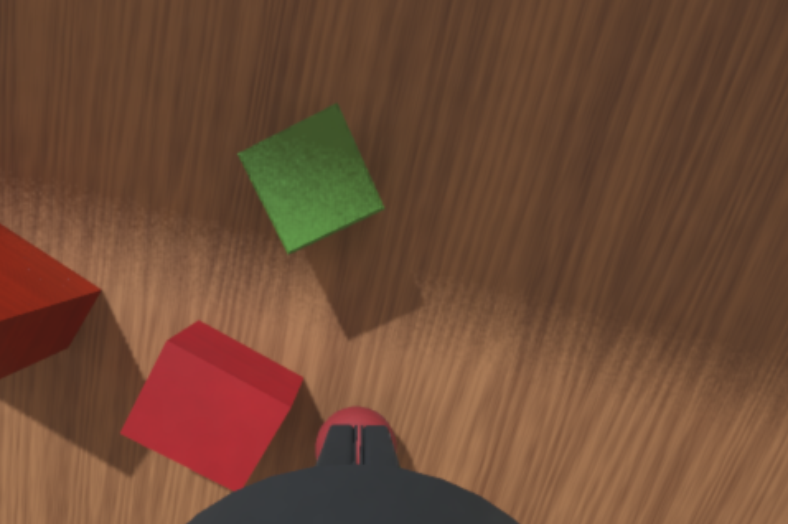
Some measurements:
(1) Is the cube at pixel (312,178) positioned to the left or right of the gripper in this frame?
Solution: left
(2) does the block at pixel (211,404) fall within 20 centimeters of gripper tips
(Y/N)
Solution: Y
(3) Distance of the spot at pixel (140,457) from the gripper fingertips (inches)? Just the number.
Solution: 8.1
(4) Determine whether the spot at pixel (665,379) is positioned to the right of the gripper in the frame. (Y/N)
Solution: Y
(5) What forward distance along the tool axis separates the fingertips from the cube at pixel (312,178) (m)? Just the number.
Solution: 0.083
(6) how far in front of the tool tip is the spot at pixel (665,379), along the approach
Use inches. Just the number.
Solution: 4.9
